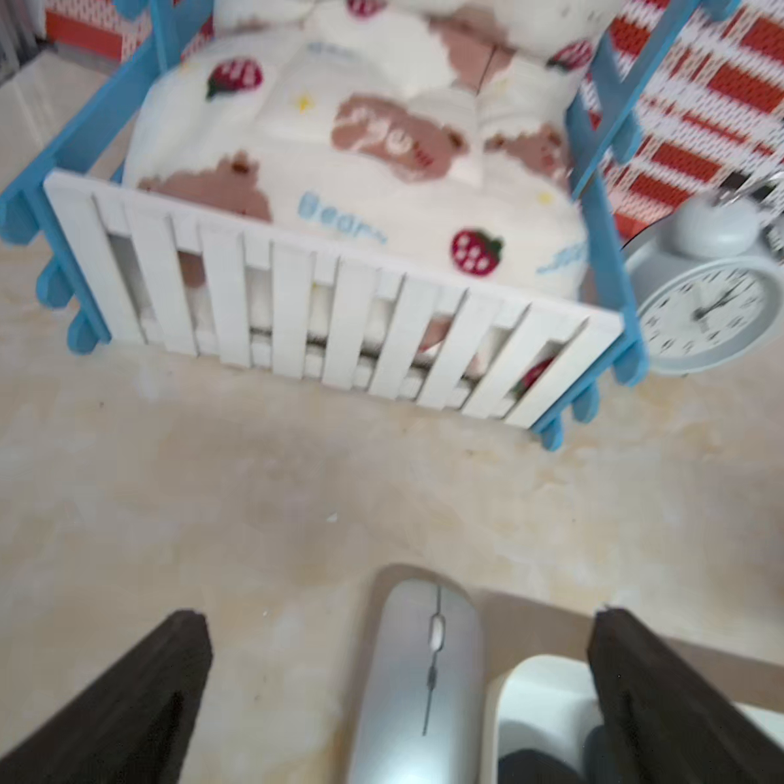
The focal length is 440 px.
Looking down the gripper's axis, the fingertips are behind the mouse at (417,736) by 4.4 cm.
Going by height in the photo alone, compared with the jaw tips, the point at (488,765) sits lower.
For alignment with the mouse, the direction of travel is right.
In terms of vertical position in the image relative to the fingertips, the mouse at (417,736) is further down.
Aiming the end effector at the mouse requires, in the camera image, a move down.
